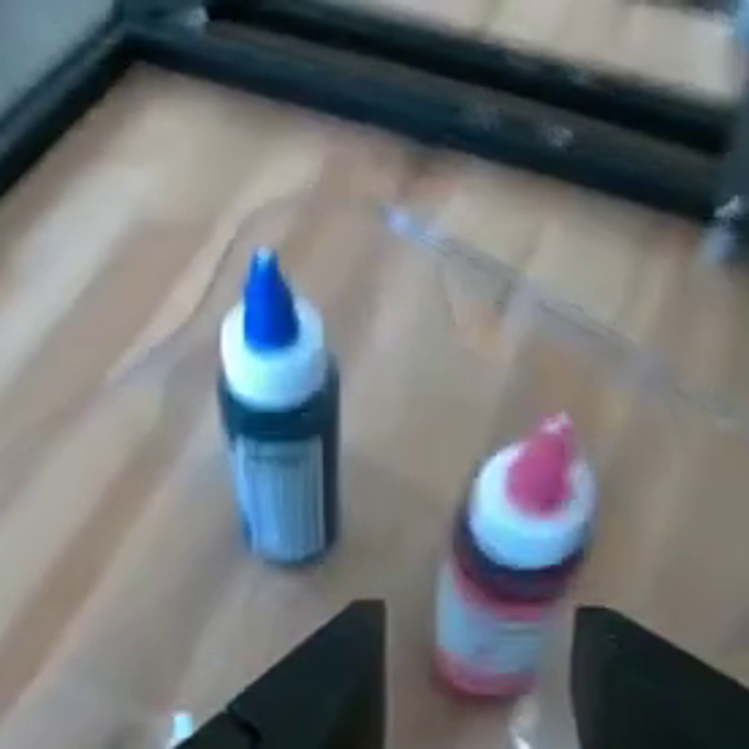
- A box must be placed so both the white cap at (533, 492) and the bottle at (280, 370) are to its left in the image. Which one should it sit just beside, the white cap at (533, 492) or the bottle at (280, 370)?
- the white cap
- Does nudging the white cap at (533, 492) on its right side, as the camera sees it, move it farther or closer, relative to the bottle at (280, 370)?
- closer
